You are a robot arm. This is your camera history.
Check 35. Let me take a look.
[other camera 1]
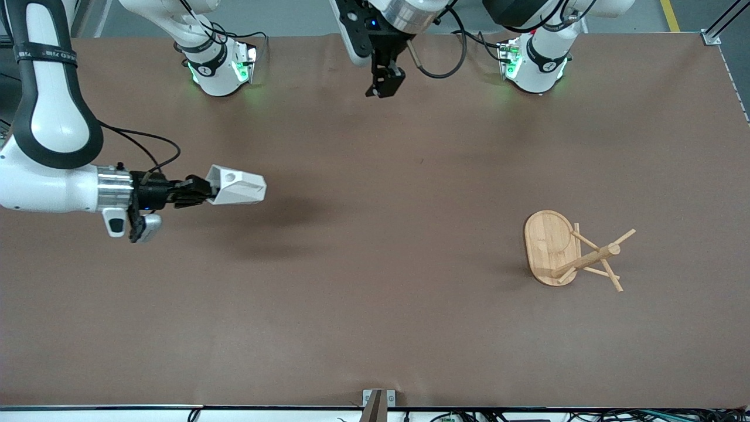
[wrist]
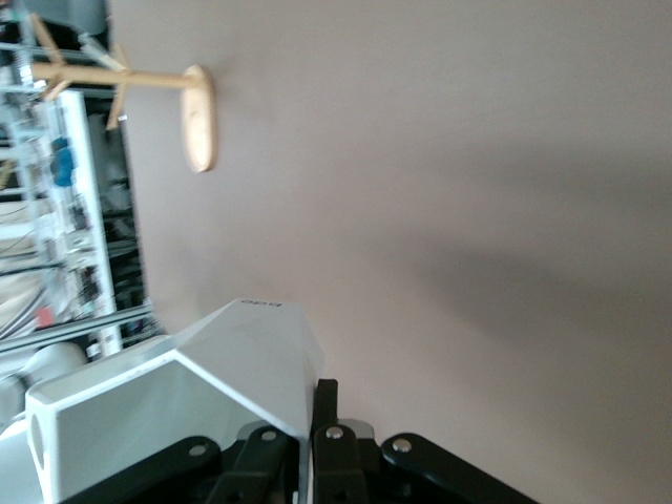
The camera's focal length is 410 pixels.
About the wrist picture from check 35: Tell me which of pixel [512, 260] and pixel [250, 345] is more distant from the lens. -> Pixel [512, 260].
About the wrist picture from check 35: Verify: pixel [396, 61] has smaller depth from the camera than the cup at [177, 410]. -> No.
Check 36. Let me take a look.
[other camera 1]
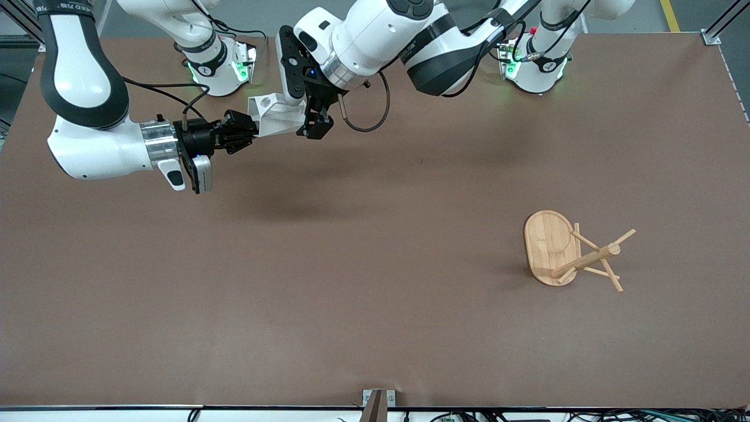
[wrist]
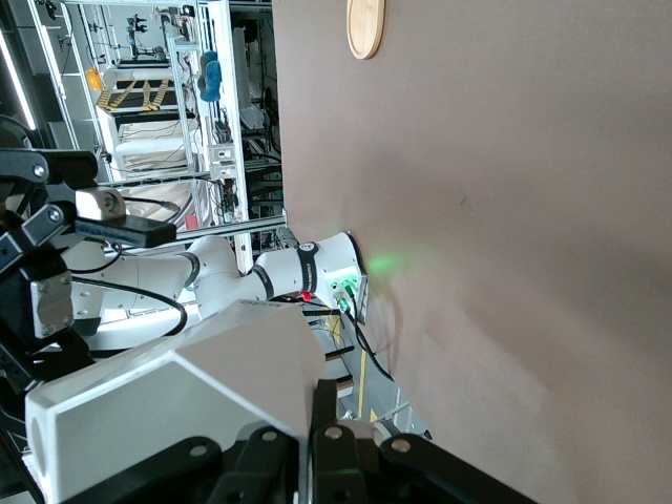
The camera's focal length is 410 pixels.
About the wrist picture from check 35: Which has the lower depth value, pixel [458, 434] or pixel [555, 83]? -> Pixel [555, 83].
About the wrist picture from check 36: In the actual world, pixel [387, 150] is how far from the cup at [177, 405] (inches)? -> 27.6 in.
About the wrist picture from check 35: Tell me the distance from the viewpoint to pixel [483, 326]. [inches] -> 16.4 in.
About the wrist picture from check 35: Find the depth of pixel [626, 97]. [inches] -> 11.3 in.
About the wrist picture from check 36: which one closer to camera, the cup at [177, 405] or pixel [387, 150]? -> The cup at [177, 405].
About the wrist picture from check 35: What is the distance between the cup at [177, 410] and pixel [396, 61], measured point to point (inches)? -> 16.2 in.
